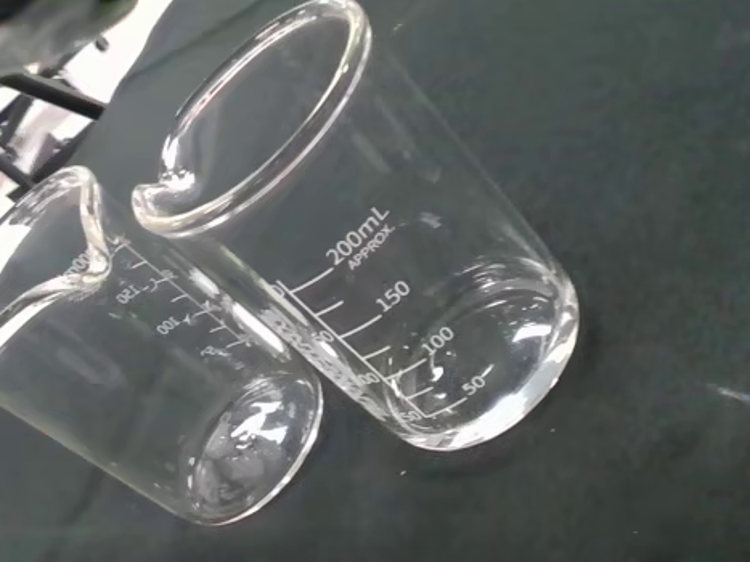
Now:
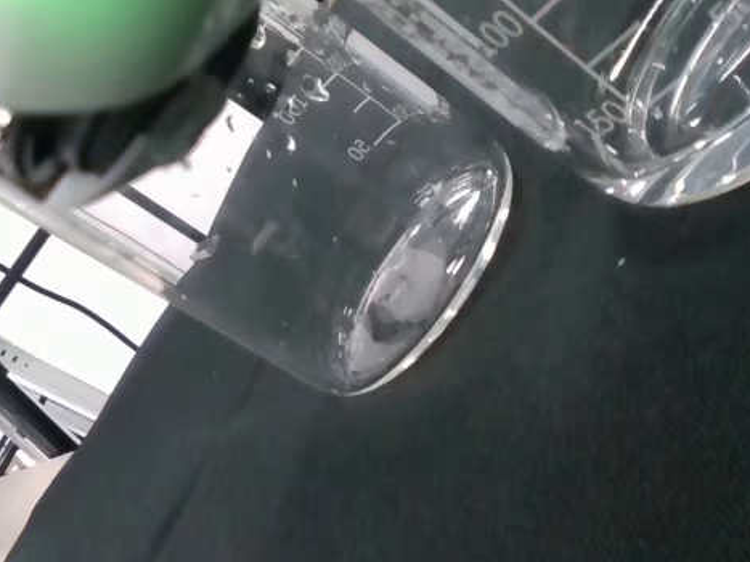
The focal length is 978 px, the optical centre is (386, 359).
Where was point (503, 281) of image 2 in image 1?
[322, 466]
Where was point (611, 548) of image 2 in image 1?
out of view
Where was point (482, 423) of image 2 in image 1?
[324, 557]
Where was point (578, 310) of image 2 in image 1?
[380, 497]
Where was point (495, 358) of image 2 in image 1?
[326, 516]
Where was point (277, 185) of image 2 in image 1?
[169, 390]
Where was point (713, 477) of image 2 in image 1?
out of view
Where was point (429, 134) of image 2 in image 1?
[265, 357]
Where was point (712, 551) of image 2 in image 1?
out of view
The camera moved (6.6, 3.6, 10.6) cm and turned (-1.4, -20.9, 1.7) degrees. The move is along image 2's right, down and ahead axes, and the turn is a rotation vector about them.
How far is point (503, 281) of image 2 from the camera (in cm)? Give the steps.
In image 1: (322, 466)
Lens distortion: small
Corrected for the turn = (322, 466) rotated by (1.4, 20.9, -1.7) degrees = (691, 442)
Parallax in x = 691 - 503 = 188 px
Pixels from centre = 691 - 386 = 305 px
Depth = (focal length * move right - pixels from centre * move ahead) / parallax = (978 * 6.6 - 305 * 10.6) / 188 = (6454.8 - 3233) / 188 = 3221.8 / 188 = 17.1 cm
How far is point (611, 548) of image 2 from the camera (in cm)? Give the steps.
In image 1: out of view, so can't triangulate
Depth: about 10.9 cm
